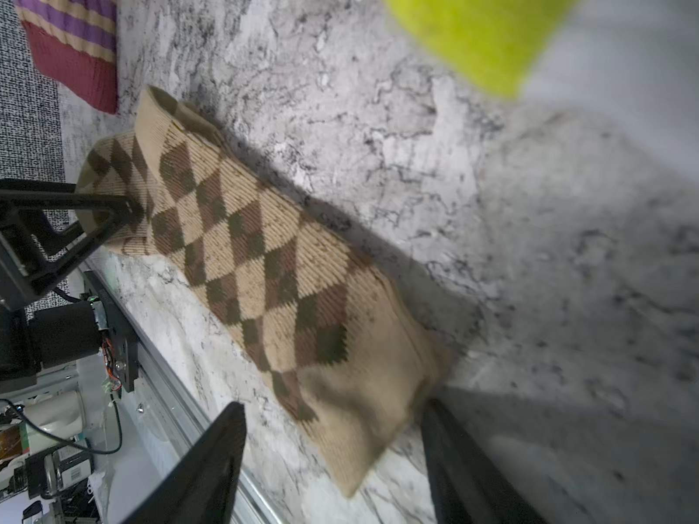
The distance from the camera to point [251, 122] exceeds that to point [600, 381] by 6.9 cm.
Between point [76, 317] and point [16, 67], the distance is 41.9 cm.
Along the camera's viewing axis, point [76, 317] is 32.7 cm out.
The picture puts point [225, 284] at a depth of 14.2 cm.
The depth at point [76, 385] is 61.5 cm.
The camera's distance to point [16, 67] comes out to 42.9 cm.
